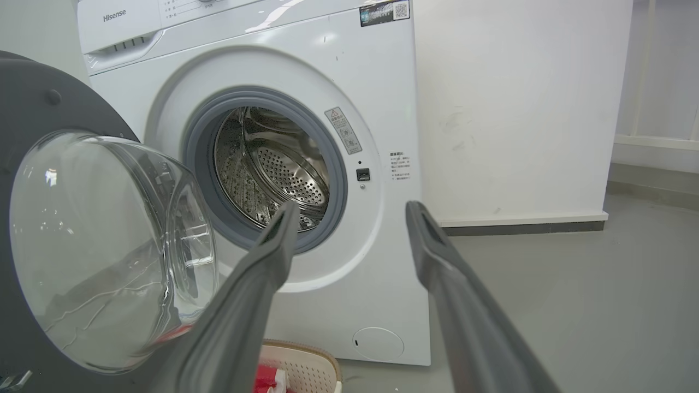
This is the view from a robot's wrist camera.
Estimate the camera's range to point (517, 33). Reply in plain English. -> I'd say 80.8 centimeters.
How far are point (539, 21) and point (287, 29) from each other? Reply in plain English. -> Around 82.1 centimeters.
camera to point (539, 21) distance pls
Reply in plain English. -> Looks like 78.2 centimeters.
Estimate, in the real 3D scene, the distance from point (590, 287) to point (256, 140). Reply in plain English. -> Around 110.8 centimeters, point to point.
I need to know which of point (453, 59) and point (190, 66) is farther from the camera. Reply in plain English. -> Point (453, 59) is further away.
